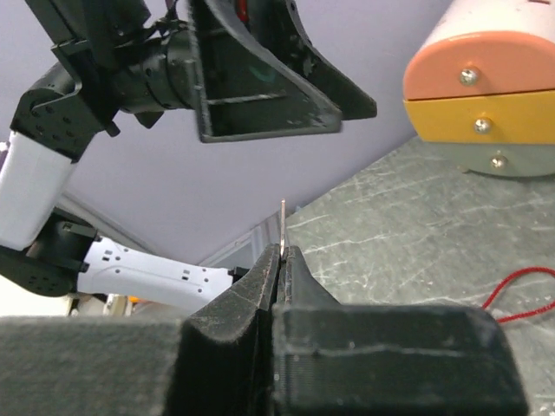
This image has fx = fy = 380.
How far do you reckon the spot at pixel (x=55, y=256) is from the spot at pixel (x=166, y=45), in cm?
32.9
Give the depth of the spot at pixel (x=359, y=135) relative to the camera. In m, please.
0.757
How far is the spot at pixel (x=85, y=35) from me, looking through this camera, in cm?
26.8
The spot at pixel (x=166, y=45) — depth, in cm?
27.5
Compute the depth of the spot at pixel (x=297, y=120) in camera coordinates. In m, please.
0.218
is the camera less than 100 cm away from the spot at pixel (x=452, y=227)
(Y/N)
Y.
